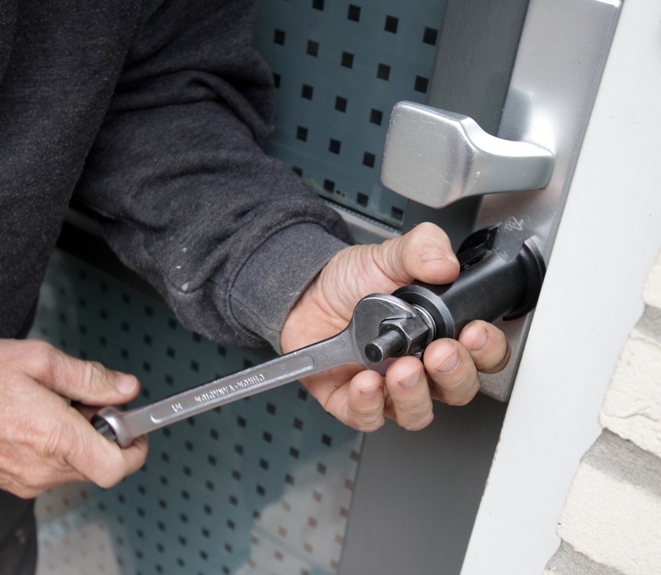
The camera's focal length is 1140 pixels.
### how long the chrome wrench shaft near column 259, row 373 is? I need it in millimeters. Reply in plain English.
The estimate for the length of the chrome wrench shaft near column 259, row 373 is 215 mm.

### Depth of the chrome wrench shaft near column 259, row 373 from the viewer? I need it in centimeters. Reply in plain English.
The estimated depth of the chrome wrench shaft near column 259, row 373 from the camera is 72.8 cm.

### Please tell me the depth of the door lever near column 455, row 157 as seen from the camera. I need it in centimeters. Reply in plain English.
In camera coordinates, the door lever near column 455, row 157 has a depth of 63.1 cm.

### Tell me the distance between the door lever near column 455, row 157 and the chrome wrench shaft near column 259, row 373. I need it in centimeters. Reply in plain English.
The 3D distance between the door lever near column 455, row 157 and the chrome wrench shaft near column 259, row 373 comes to 19.7 cm.

